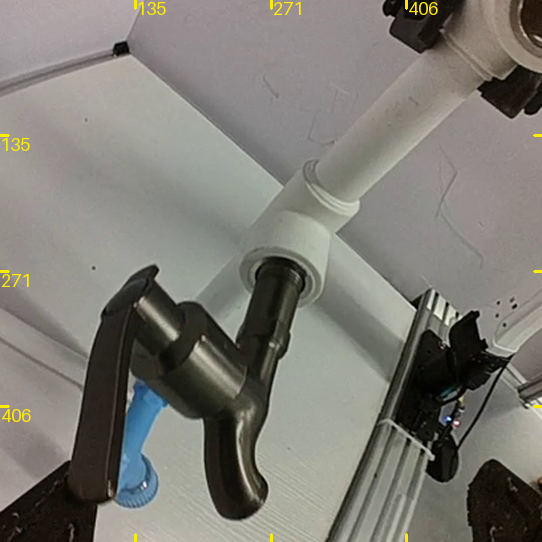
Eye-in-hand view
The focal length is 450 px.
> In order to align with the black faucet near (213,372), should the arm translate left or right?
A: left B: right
A
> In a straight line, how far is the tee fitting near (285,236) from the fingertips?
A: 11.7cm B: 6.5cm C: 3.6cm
A
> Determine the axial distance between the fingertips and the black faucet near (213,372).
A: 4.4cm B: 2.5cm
A
